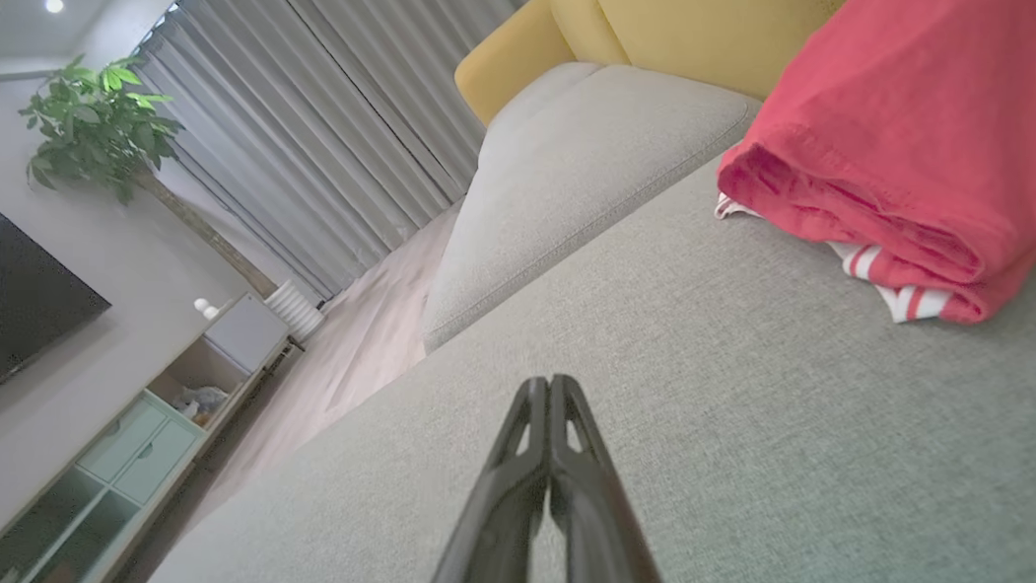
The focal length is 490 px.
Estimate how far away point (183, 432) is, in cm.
209.9
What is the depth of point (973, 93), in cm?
16.4
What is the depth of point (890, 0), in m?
0.204
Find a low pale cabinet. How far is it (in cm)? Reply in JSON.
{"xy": [108, 472], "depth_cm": 176.7}
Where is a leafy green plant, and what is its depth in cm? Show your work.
Position in the image: (94, 121)
Edges: (41, 184), (139, 91)
Apparent span = √((139 − 41)² + (184 − 91)²) = 135 px
Actual span ≈ 72.0 cm
Depth = focal length × actual span / apparent span = 490 × 72.0 / 135 = 261.3 cm
